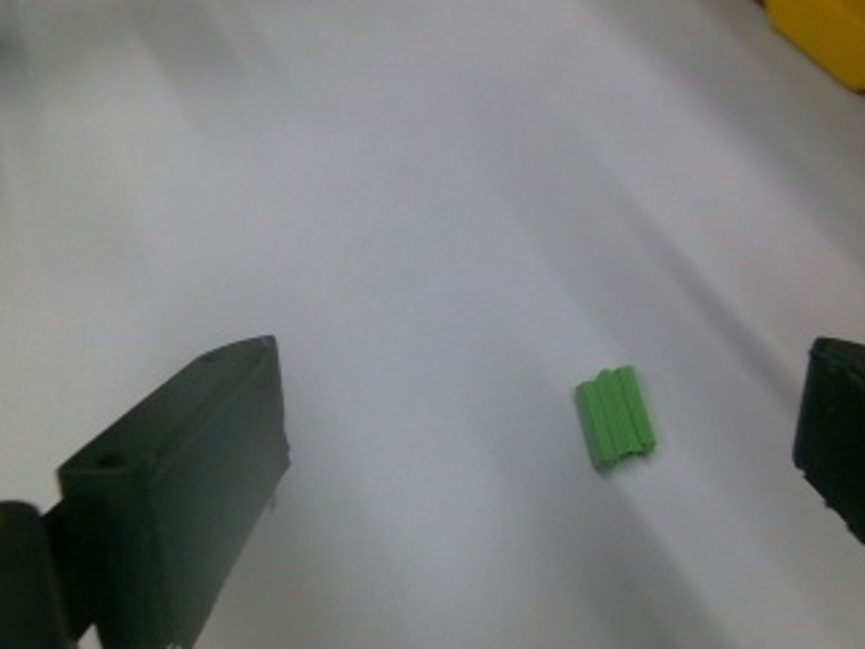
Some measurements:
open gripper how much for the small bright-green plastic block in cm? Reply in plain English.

The estimated width of the small bright-green plastic block is 2 cm.

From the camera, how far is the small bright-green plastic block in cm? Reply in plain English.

Measured from the camera, the small bright-green plastic block is 17 cm away.

